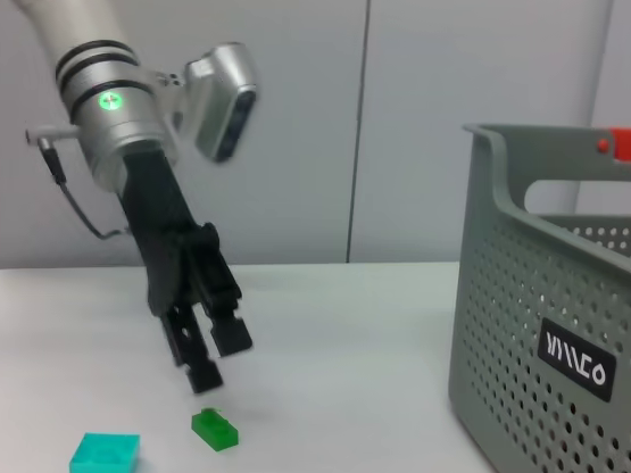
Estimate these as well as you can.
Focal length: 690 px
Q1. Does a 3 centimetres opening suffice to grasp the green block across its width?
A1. yep

